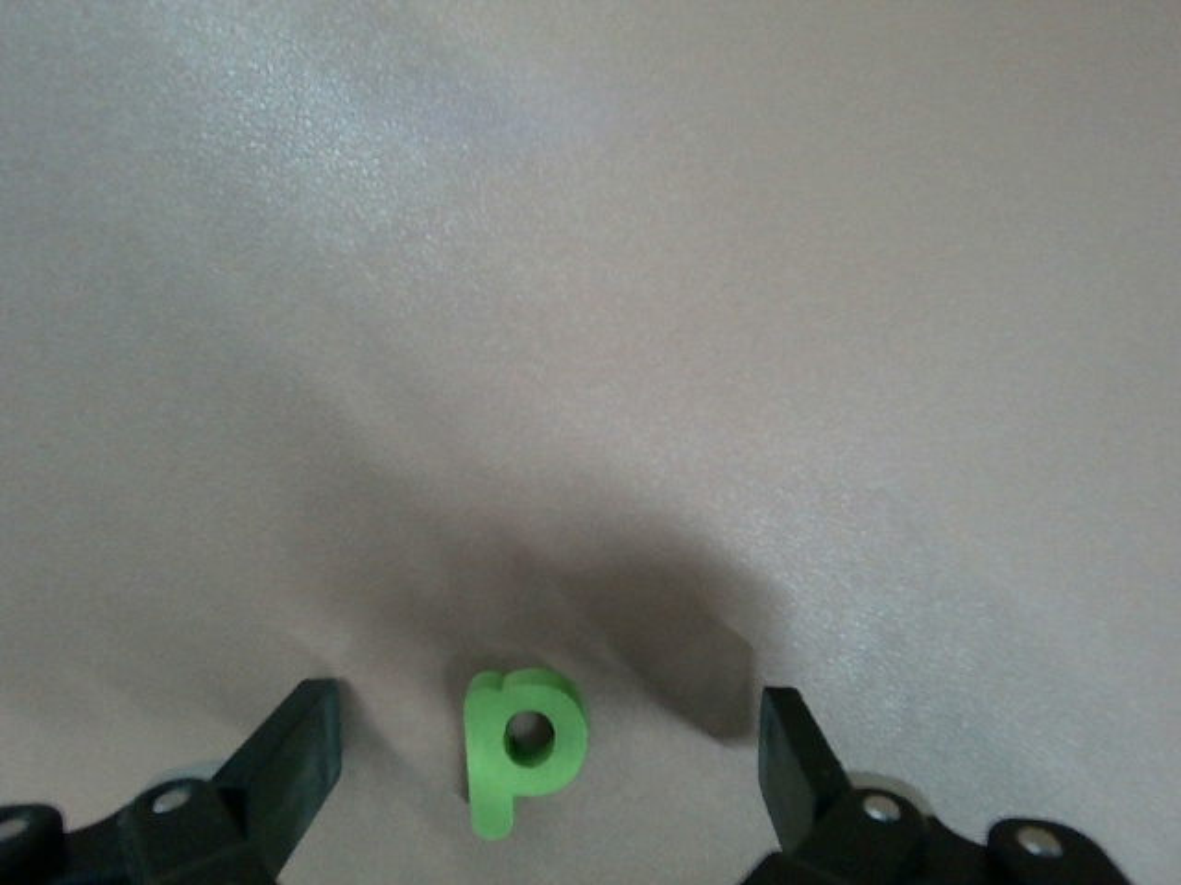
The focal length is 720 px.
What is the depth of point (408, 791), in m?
0.153
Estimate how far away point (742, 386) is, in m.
0.149
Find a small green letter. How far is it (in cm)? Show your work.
Location: (506, 769)
Edge pixels: (468, 756), (587, 748)
Size in pixels = √((587 − 468)² + (756 − 748)²) = 119 px
Real size ≈ 2.4 cm
Distance from the camera = focal length × real size / size in pixels = 720 × 2.4 / 119 = 14.5 cm
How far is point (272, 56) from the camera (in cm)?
13.6
